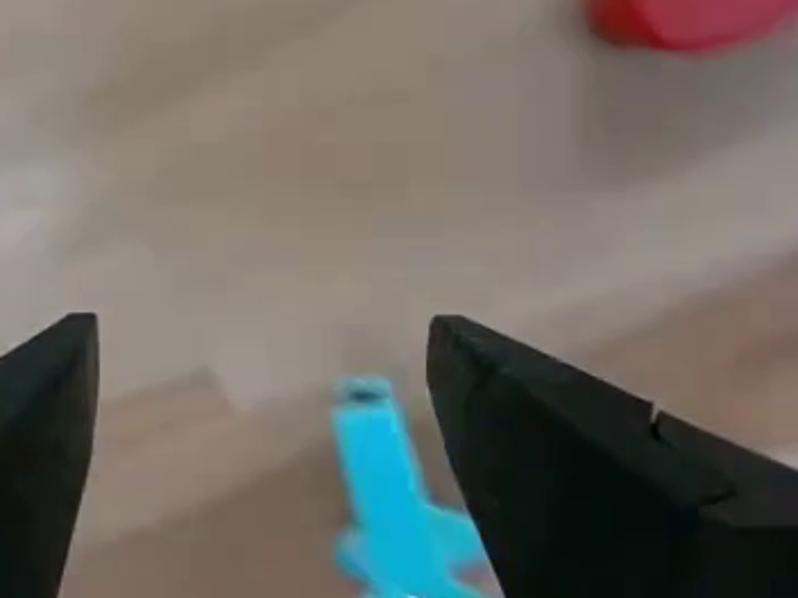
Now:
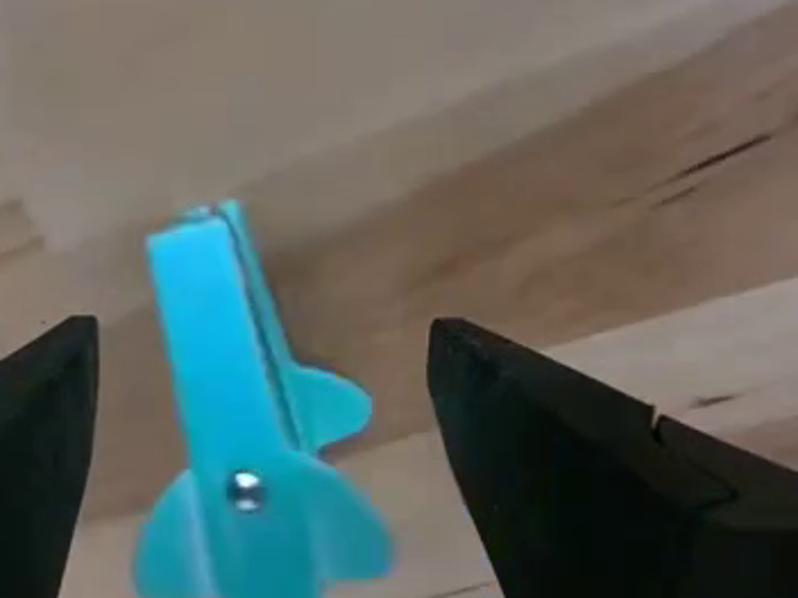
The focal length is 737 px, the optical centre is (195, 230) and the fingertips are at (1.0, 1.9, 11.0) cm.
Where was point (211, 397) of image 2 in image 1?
[395, 544]
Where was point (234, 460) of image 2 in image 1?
[409, 589]
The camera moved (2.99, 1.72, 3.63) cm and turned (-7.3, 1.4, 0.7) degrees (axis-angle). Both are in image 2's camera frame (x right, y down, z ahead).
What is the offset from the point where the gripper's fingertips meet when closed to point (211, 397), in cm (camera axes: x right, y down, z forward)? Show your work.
In image 1: (395, 544)
Lens distortion: small
With the camera's turn undone = (395, 544) rotated by (7.3, -1.4, -0.7) degrees = (371, 434)
Parallax in x = 371 - 211 = 160 px
Pixels from centre = 371 - 195 = 176 px
Depth = (focal length × move right - pixels from centre × move ahead) / parallax = (737 × 2.99 - 176 × 3.63) / 160 = (2203.63 - 638.88) / 160 = 1564.75 / 160 = 9.8 cm
Right of the camera = (x - centre x) × depth / focal length = (211 - 195) × 9.8 / 737 = 0.2 cm
Down from the camera = (y - centre y) × depth / focal length = (397 - 230) × 9.8 / 737 = 2.2 cm
From the fingertips = (right, down, depth) - fingertips = (0.2, 2.2, 9.8) - (1.0, 1.9, 11.0) = (-0.8, 0.3, -1.2) cm
Between the fingers? yes
